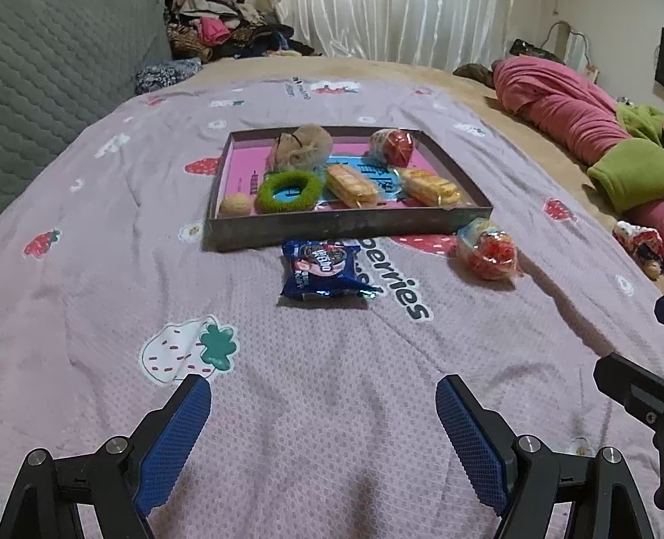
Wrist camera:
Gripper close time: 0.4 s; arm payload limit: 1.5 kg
[request] Give me the direct distance from the point at (303,145) to the shallow dark box at (341,230). Give it in cm.
[reply] 14.9 cm
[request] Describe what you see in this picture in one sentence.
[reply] Two gripper jaws with blue pads face a bed covered by a pale strawberry-print sheet, where a shallow dark-rimmed tray holds several small items, with more wrapped items outside it and piles of fabric behind.
[request] Are the camera and the point at (303,145) separated by more than 75 cm? Reply YES or NO.
[reply] NO
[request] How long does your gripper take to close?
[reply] My gripper takes 0.4 s to close.
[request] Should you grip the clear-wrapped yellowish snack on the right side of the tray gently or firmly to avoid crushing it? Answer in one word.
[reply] Gently
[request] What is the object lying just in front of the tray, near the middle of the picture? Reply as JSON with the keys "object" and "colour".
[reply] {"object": "snack packet", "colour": "blue"}
